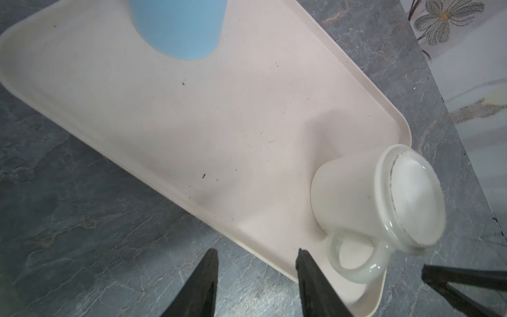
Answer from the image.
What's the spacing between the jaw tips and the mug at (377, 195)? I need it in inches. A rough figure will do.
4 inches

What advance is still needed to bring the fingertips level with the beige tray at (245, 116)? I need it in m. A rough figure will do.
0.12 meters

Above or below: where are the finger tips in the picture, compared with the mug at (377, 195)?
below

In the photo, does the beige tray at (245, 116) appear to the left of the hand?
yes

